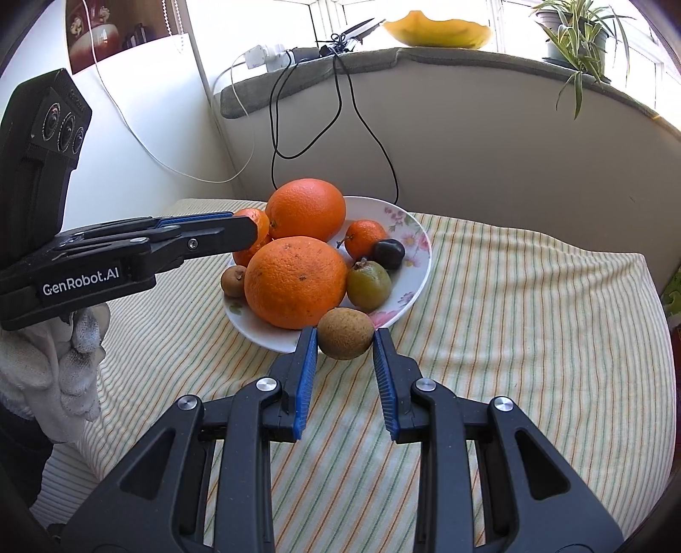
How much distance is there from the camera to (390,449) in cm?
12.6

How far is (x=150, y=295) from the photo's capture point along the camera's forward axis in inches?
10.69

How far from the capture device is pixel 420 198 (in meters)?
0.465

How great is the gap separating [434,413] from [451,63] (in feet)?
1.376

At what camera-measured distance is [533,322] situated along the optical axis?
0.161 metres

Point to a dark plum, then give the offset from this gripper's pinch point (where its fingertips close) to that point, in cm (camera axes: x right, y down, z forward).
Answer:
(389, 254), offset (3.5, -4.8, 7.1)

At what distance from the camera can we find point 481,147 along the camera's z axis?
34.4 centimetres

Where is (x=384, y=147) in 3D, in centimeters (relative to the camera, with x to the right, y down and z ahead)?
(7.4, -21.4, 42.1)

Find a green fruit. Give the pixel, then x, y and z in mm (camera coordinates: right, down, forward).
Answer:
(369,283), at (18, 10, 173)

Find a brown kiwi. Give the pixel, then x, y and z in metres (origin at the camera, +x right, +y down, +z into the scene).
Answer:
(346, 334), at (0.002, 0.029, 0.113)

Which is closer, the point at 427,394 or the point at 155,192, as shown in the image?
the point at 427,394

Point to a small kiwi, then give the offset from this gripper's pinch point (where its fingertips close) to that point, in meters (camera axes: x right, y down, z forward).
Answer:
(233,281), offset (-0.085, -0.027, 0.059)

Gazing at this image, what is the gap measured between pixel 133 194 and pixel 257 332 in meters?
0.463

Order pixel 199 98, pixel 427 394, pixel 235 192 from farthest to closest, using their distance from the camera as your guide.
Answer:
pixel 235 192, pixel 199 98, pixel 427 394

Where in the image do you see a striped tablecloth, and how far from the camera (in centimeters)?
[532,322], 16.1 centimeters

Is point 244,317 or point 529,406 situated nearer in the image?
point 529,406

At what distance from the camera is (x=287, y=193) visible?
0.208m

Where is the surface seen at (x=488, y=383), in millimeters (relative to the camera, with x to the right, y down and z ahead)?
(96, 75, 140)

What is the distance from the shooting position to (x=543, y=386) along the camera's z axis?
125mm

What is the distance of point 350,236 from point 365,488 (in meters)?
0.188

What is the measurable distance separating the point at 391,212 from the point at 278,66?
435mm

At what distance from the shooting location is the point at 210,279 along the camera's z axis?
10.48 inches
